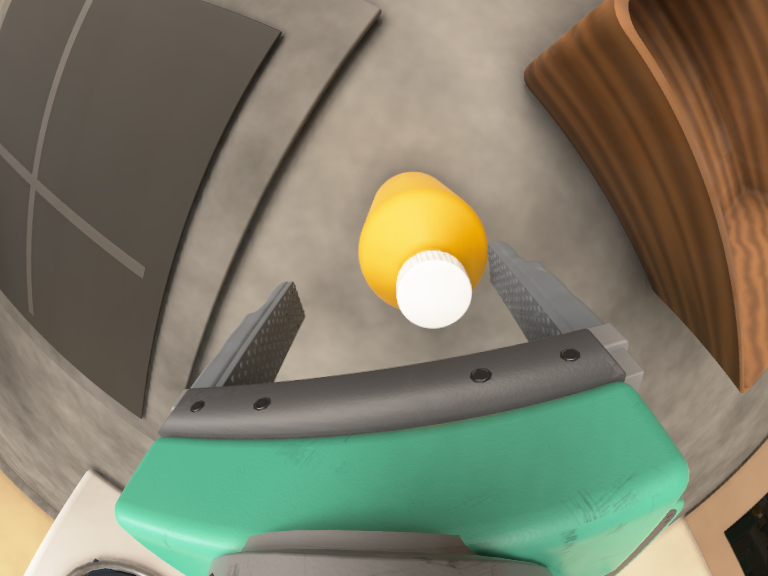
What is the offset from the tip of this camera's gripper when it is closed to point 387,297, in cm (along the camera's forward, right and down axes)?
(3.7, -0.2, 1.0)

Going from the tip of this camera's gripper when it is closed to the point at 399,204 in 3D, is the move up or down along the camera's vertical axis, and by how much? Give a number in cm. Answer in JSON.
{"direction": "up", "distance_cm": 4.8}

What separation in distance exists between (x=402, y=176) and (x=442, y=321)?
0.183 meters

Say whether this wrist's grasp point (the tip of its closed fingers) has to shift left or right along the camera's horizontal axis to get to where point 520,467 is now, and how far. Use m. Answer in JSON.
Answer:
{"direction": "right", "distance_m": 0.016}

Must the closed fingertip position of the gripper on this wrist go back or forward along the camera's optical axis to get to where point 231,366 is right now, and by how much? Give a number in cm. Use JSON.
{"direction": "back", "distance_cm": 7.3}

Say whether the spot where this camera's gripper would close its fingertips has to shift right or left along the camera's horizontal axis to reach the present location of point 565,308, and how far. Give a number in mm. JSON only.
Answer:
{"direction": "right", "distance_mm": 55}

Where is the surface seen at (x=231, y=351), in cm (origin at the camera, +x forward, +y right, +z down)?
(12.2, -6.1, 2.5)

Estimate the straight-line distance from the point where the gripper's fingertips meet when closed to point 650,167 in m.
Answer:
0.220

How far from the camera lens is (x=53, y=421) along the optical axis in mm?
632

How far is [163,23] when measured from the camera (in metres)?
0.243

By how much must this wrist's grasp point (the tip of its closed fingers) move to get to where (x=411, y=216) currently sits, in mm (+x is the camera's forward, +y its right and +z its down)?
(10, 12, -39)

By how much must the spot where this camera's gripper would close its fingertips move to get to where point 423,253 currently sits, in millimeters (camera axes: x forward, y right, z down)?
(-17, 16, -14)

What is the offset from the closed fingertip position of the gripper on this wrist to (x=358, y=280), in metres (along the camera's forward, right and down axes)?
(0.215, -0.035, -0.005)

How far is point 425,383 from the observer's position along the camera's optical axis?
6.8cm

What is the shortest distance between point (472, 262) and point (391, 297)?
0.057 m

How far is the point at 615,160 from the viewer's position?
240 mm

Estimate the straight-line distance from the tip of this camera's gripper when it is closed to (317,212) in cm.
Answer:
21.5

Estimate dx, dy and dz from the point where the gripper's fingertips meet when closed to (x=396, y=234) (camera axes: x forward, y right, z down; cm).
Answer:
(1.0, 0.3, -2.8)

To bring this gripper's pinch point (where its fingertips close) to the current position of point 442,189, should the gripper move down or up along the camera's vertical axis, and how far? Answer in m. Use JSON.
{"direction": "up", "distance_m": 0.062}

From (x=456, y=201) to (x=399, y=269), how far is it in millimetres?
63
